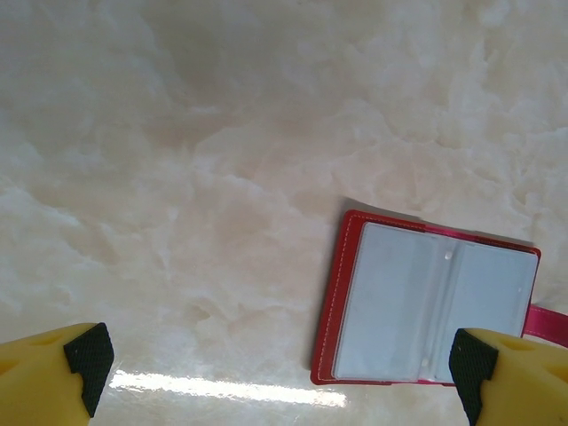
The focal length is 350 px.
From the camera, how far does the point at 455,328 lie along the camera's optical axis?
22.5 cm

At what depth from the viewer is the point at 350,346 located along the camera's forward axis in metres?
0.205

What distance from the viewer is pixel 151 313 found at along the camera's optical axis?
0.597ft

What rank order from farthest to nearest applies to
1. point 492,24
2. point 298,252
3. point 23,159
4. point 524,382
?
1. point 492,24
2. point 298,252
3. point 23,159
4. point 524,382

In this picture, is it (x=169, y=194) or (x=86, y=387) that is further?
(x=169, y=194)

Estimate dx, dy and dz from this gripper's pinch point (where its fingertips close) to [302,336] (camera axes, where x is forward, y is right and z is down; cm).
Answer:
(11.2, 1.3, 3.7)

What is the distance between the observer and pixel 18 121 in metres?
0.158

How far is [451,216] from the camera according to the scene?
22.7 centimetres

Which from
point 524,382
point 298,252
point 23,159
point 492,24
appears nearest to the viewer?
point 524,382

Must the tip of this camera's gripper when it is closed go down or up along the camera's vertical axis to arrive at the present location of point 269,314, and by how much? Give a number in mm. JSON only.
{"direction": "down", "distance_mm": 22}

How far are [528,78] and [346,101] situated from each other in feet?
0.450

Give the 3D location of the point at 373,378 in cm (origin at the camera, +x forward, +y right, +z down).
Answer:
(21.2, 5.8, 9.9)

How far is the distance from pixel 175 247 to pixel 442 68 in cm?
19.2

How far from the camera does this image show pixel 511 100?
0.760ft

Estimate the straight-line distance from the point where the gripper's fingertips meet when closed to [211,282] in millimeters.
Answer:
102

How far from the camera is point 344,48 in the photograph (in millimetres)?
197

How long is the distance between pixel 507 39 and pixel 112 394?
319mm

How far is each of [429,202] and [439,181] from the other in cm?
1.5

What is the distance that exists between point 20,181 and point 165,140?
0.224 feet

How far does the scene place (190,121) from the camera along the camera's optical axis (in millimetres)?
179

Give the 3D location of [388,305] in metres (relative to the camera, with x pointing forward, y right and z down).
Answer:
(0.210, 0.066, 0.054)

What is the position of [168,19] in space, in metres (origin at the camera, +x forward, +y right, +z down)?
(0.171, -0.054, -0.098)

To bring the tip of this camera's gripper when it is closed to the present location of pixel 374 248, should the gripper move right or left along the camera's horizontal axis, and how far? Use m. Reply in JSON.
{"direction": "right", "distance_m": 0.056}

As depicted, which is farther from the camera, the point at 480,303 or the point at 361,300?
the point at 480,303

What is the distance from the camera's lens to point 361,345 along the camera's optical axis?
0.207 metres

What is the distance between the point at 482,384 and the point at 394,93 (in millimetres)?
171

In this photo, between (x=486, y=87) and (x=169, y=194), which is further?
(x=486, y=87)
